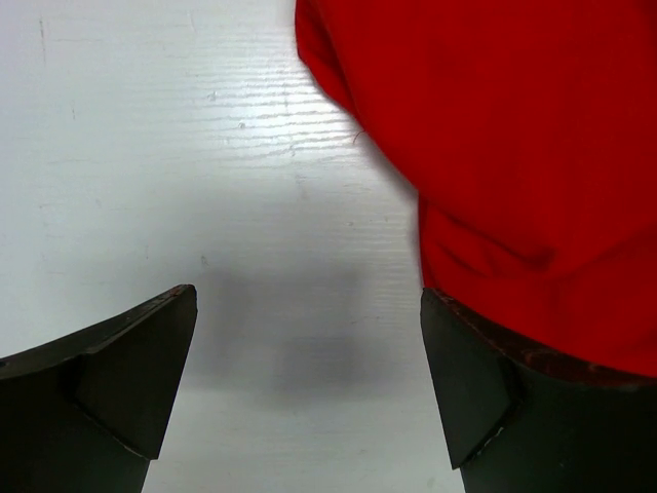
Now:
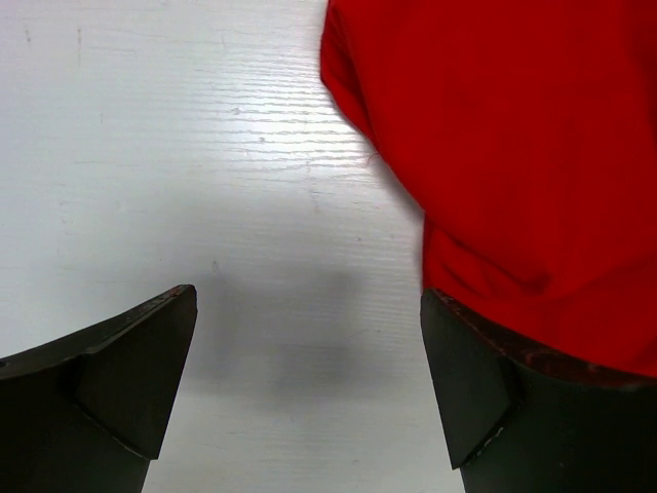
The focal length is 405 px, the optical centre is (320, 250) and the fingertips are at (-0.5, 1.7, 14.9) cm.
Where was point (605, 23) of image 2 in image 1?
out of view
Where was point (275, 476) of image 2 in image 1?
[282, 469]
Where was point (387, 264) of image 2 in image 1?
[382, 247]
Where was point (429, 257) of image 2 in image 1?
[426, 238]
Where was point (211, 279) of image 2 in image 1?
[208, 276]
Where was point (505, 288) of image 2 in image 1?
[507, 265]
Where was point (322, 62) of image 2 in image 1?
[298, 37]
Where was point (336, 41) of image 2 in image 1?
[310, 13]
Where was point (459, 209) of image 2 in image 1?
[452, 184]
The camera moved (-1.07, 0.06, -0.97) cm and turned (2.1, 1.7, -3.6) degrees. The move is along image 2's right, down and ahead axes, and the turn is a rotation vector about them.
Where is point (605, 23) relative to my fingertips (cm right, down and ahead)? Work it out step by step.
In image 1: out of view, so can't triangulate
Depth by eye ≈ 19.8 cm
Right of the camera ≈ 14.1 cm
Down from the camera ≈ -11.3 cm
From the fingertips = (right, down, depth) - fingertips = (14.1, -11.3, 19.8) - (-0.5, 1.7, 14.9) = (14.6, -13.0, 4.9) cm
Is that point where the fingertips would close? no
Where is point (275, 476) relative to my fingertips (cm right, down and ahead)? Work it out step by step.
In image 1: (282, 469)
Lens distortion: small
With the camera's turn undone = (282, 469) rotated by (-2.1, -1.7, 3.6) degrees = (254, 486)
Disparity in x = 254 - 275 = -21 px
Pixels from centre = 254 - 320 = -66 px
Depth = (focal length × move right - pixels from centre × move ahead) / disparity = (405 × (-1.07) - (-66) × (-0.97)) / (-21) = (-433.35 - 64.02) / (-21) = -497.37 / (-21) = 23.7 cm
Right of the camera ≈ -2.7 cm
Down from the camera ≈ 13.4 cm
From the fingertips = (right, down, depth) - fingertips = (-2.7, 13.4, 23.7) - (-0.5, 1.7, 14.9) = (-2.2, 11.7, 8.8) cm
Is that point where the fingertips would close? no
